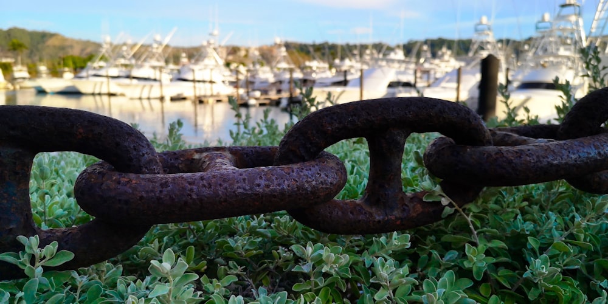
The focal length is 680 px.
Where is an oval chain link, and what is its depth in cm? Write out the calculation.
Location: (382, 157)
Endpoints: (289, 210), (484, 128)
Span in the image = √((484 - 289)² + (210 - 128)²) = 212 px
Physical span ≈ 27.0 cm
Depth = focal length · physical span / span in the image = 680 · 27.0 / 212 = 86.6 cm
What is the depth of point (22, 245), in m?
0.857
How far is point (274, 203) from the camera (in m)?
0.850
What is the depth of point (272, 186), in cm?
84.9
